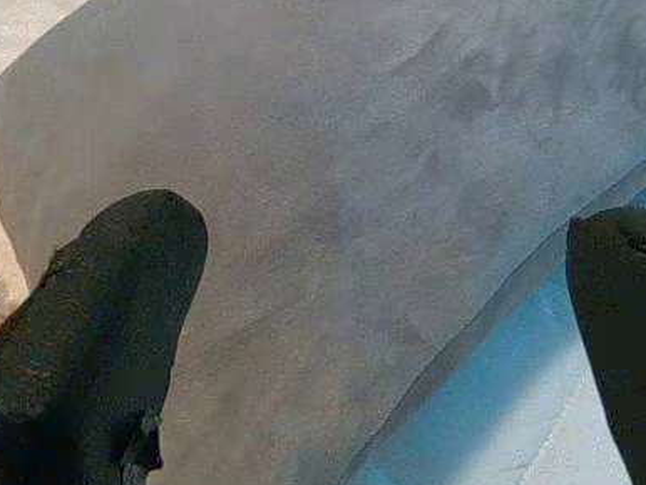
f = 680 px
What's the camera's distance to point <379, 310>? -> 7.4 in
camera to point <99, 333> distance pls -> 2.6 in
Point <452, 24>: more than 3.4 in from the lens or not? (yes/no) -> Yes
